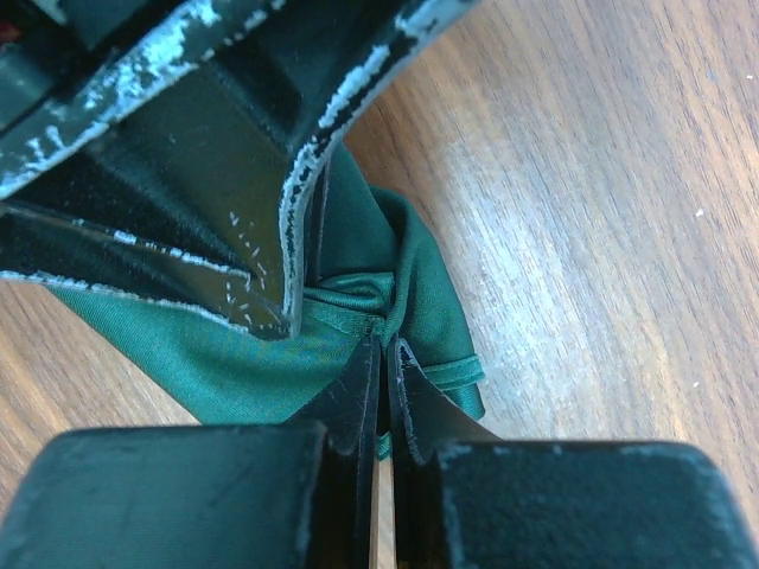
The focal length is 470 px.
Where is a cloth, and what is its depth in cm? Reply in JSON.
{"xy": [386, 285], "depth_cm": 14.3}
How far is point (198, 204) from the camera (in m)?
0.09
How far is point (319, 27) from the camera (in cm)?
5.4
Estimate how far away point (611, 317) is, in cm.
15.5
